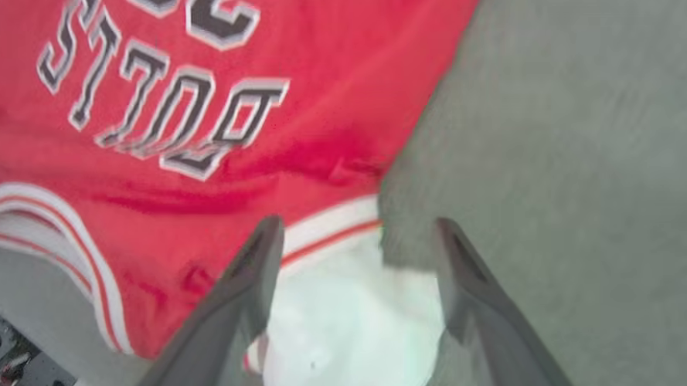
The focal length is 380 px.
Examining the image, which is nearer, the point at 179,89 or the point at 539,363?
the point at 539,363

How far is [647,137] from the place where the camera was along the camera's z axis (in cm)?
15.9

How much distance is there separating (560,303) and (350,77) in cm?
14.1

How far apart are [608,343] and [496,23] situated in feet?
0.50

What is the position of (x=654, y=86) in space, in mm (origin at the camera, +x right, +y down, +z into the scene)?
(136, -46, 158)

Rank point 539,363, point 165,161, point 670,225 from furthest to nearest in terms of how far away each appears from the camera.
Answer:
point 165,161 > point 670,225 > point 539,363

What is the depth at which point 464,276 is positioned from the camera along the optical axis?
86 mm

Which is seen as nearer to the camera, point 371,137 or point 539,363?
point 539,363

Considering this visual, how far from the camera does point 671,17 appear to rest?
157 millimetres

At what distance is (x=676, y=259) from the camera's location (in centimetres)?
15.9

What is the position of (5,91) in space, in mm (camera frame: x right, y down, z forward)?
(-218, -65, 239)

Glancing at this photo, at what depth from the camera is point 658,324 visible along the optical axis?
0.533ft

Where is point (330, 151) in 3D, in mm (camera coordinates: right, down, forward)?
(-6, -20, 183)

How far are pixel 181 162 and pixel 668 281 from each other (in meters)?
0.23

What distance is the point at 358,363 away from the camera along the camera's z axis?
168 millimetres

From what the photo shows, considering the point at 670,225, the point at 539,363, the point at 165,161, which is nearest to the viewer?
the point at 539,363

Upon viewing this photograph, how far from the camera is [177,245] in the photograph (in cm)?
18.7

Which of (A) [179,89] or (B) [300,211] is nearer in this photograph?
(B) [300,211]

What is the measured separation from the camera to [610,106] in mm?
162

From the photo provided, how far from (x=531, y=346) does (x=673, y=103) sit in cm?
15.6

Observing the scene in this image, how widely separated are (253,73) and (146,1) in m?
0.09

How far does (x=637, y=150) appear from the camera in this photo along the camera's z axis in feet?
0.53
